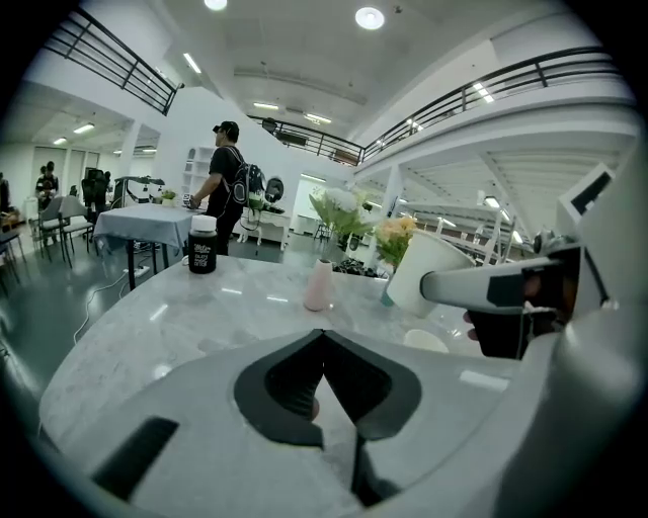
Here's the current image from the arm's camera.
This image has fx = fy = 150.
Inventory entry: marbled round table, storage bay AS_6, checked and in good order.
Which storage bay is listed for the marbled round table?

The marbled round table is listed in storage bay AS_6.

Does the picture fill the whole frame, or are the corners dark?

The corners are dark, as the wide, fisheye-style view doesn't reach them.

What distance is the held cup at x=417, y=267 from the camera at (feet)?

Around 0.4 feet.

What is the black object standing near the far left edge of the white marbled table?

It is a black bottle or jar with a white lid.

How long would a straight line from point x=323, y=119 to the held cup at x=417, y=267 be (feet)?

About 20.6 feet apart.

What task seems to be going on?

Handling a white cup over a table

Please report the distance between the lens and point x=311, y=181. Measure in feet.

Estimated at 16.5 feet.

